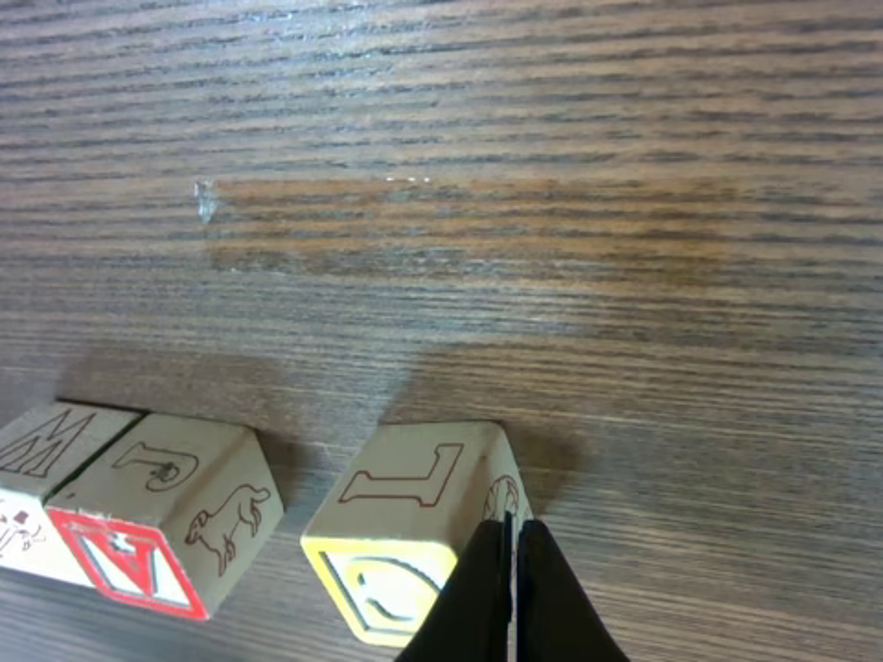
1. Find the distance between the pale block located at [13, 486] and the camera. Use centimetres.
Looks like 12.1 centimetres.
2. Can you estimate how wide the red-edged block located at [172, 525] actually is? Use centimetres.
About 4.5 centimetres, judging by the image.
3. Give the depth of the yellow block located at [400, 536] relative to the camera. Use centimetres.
9.4 centimetres from the camera.
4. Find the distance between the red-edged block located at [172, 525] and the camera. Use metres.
Roughly 0.113 metres.
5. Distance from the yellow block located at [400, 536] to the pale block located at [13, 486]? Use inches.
approx 3.5 inches
